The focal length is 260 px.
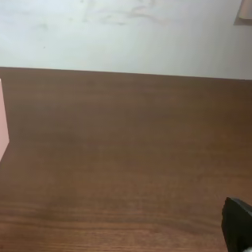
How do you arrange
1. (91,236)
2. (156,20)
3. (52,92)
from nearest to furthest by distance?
(91,236) < (52,92) < (156,20)

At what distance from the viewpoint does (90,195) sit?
1.008 ft

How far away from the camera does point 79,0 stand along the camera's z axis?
51.9 cm

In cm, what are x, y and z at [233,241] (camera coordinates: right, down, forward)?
(3.6, 3.9, 9.5)

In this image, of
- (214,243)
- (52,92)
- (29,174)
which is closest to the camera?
(214,243)

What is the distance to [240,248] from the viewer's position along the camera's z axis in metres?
0.091

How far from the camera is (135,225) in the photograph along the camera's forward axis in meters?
0.285

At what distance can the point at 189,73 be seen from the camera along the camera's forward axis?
25.78 inches

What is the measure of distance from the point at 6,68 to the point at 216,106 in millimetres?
466

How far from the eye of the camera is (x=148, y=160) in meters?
0.378

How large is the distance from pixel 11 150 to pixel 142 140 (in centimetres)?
19.8

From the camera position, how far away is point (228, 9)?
0.579 metres

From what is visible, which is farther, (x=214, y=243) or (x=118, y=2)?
(x=118, y=2)

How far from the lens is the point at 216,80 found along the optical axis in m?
0.659

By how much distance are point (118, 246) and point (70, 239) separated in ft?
0.158

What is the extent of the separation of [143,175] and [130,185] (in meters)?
0.027

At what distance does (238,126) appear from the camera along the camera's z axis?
49.2 centimetres

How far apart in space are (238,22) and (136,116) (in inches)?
13.08

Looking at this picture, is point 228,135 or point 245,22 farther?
point 245,22

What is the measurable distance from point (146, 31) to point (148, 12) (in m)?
0.040

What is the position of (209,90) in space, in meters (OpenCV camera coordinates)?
(0.182, -0.080, 0.608)

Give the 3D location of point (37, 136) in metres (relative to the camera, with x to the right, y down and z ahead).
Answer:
(-0.135, 0.016, 0.381)
